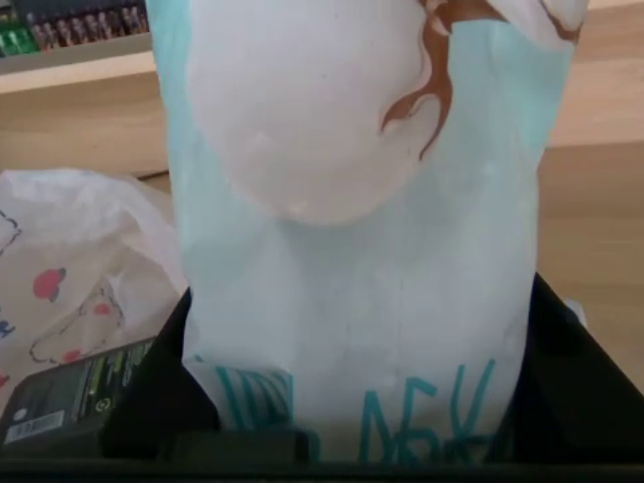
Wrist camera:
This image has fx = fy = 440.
Query: Am I right that the point at 397,391 is closer to the camera than the point at 81,196, or not? True or false?
Result: true
Query: Taking the pack near 357,242 as the closer one, how much farther is the point at 615,167?
Result: 13.3in
Query: I want to know how far the point at 105,97 is from the camera.
Result: 20.9in
Query: depth from camera for the point at 491,244
Result: 2.6in
Query: closest to cam between the point at 117,61 and the point at 364,374?
Result: the point at 364,374
